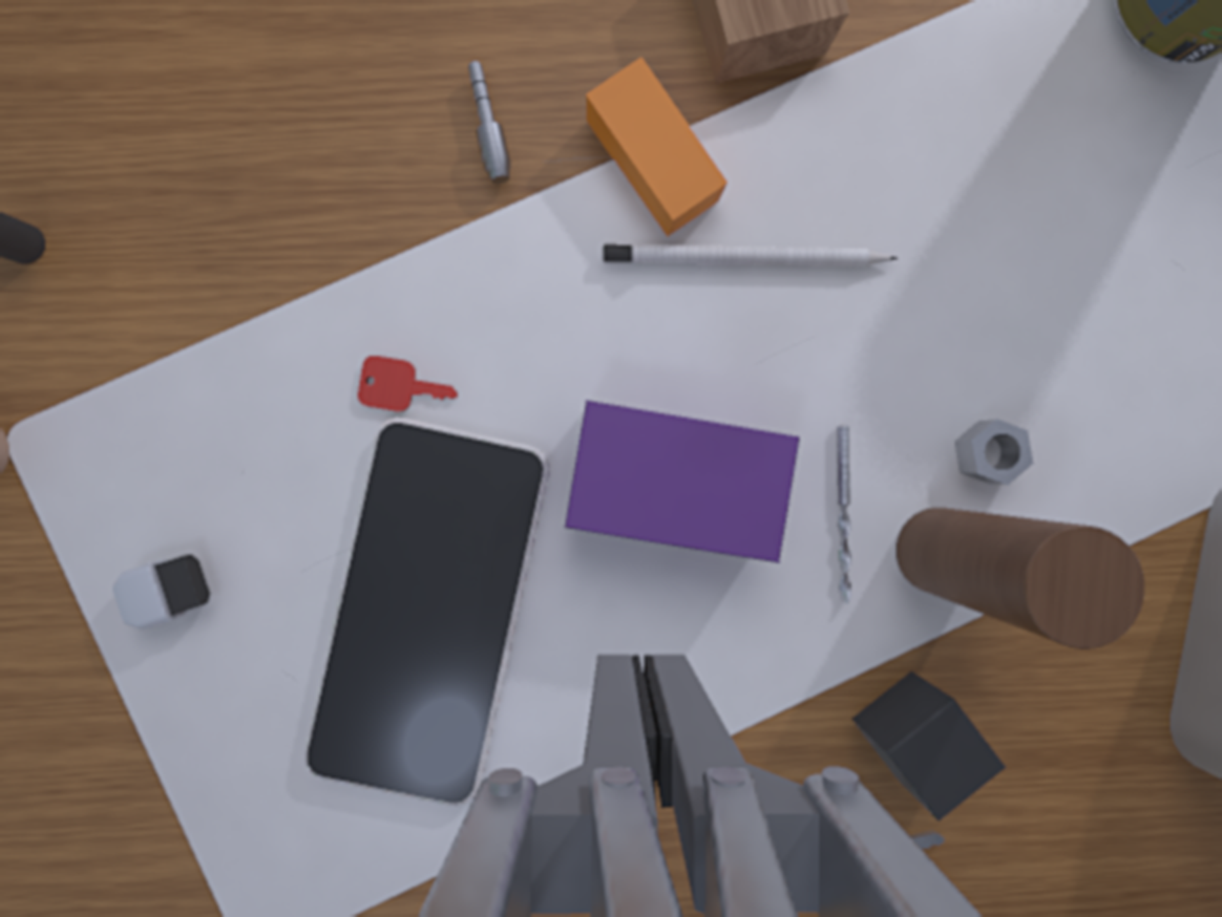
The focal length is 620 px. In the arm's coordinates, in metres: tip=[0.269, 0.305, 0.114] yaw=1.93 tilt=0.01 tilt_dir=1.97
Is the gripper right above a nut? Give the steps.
Nut: pixel (1009, 451)
Spot straight below the gripper: (617, 577)
Offset right in the picture ≈ 0.177 m
Offset up in the picture ≈ 0.057 m
Picture right, in the arm's axes = (cos(yaw), sin(yaw)) = (cos(1.93), sin(1.93)) = (-0.352, 0.936)
Picture up, in the arm's axes = (-sin(yaw), cos(yaw)) = (-0.936, -0.352)
Move = offset right * picture right + offset up * picture up = 0.177 * (-0.352, 0.936) + 0.057 * (-0.936, -0.352) = (-0.116, 0.146) m
Goal = tip + move = (0.269, 0.305) + (-0.116, 0.146) = (0.153, 0.451) m
Distance to move = sqrt((-0.116)^2 + 0.146^2) = 0.186 m
Lined up (within 0.02 m)? 0.186 >= 0.02, so no
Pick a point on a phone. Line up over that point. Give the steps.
Phone: pixel (426, 612)
Spot straight below the gripper: (617, 577)
Offset right in the picture ≈ -0.083 m
Offset up in the picture ≈ -0.014 m
Picture right, in the arm's axes = (cos(yaw), sin(yaw)) = (cos(1.93), sin(1.93)) = (-0.352, 0.936)
Picture up, in the arm's axes = (-sin(yaw), cos(yaw)) = (-0.936, -0.352)
Move = offset right * picture right + offset up * picture up = -0.083 * (-0.352, 0.936) + (-0.014) * (-0.936, -0.352) = (0.042, -0.073) m
Goal = tip + move = (0.269, 0.305) + (0.042, -0.073) = (0.311, 0.232) m
Distance to move = sqrt(0.042^2 + (-0.073)^2) = 0.084 m
Lined up already (within 0.02 m)? 0.084 >= 0.02, so no
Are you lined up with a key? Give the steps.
Key: pixel (396, 384)
Spot straight below the gripper: (617, 577)
Offset right in the picture ≈ -0.098 m
Offset up in the picture ≈ 0.085 m
Picture right, in the arm's axes = (cos(yaw), sin(yaw)) = (cos(1.93), sin(1.93)) = (-0.352, 0.936)
Picture up, in the arm's axes = (-sin(yaw), cos(yaw)) = (-0.936, -0.352)
Move = offset right * picture right + offset up * picture up = -0.098 * (-0.352, 0.936) + 0.085 * (-0.936, -0.352) = (-0.045, -0.122) m
Goal = tip + move = (0.269, 0.305) + (-0.045, -0.122) = (0.224, 0.183) m
Distance to move = sqrt((-0.045)^2 + (-0.122)^2) = 0.130 m
Lined up (within 0.02 m)? 0.130 >= 0.02, so no
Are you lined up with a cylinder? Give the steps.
Cylinder: pixel (1026, 572)
Spot straight below the gripper: (617, 577)
Offset right in the picture ≈ 0.128 m
Offset up in the picture ≈ 0.016 m
Picture right, in the arm's axes = (cos(yaw), sin(yaw)) = (cos(1.93), sin(1.93)) = (-0.352, 0.936)
Picture up, in the arm's axes = (-sin(yaw), cos(yaw)) = (-0.936, -0.352)
Move = offset right * picture right + offset up * picture up = 0.128 * (-0.352, 0.936) + 0.016 * (-0.936, -0.352) = (-0.060, 0.114) m
Goal = tip + move = (0.269, 0.305) + (-0.060, 0.114) = (0.209, 0.419) m
Distance to move = sqrt((-0.060)^2 + 0.114^2) = 0.129 m
Lined up (within 0.02 m)? 0.129 >= 0.02, so no
